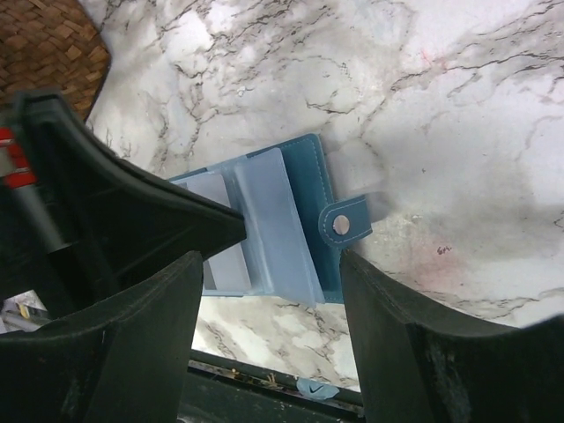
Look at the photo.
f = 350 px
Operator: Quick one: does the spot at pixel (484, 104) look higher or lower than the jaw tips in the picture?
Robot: higher
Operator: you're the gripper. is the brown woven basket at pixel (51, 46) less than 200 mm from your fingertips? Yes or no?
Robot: no
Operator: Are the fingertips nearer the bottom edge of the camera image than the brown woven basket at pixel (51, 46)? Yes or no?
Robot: yes
